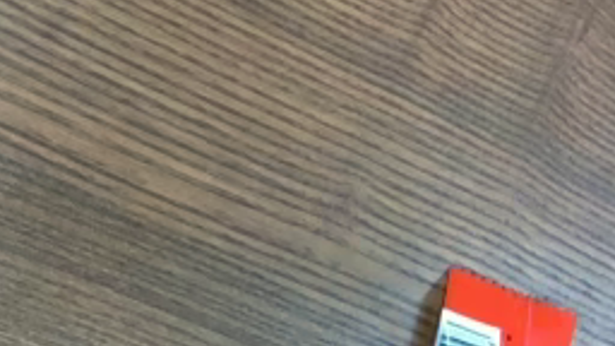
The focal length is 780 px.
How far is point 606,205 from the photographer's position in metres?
0.21

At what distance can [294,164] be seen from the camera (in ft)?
0.58

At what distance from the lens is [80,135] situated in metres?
0.16

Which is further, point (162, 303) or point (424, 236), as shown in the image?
point (424, 236)

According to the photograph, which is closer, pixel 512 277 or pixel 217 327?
pixel 217 327

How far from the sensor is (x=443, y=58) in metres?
0.19

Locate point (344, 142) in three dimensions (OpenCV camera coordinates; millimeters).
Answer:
(7, -7, 183)

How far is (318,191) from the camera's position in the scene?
0.594 ft

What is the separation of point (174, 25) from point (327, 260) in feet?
0.21

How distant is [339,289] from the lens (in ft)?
0.60

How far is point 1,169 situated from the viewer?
0.15 meters

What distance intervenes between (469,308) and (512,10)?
0.07 m

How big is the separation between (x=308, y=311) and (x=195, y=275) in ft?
0.09

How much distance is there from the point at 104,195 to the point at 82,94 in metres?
0.02

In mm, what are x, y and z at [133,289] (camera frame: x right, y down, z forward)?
(-38, 25, 166)

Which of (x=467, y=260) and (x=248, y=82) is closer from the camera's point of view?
(x=248, y=82)

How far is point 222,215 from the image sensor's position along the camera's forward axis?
17.3 centimetres

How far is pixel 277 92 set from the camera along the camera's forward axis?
176 mm

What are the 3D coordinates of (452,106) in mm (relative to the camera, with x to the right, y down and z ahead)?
(32, -15, 192)

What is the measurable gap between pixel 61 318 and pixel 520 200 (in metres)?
0.11

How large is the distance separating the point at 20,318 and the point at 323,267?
0.07 m
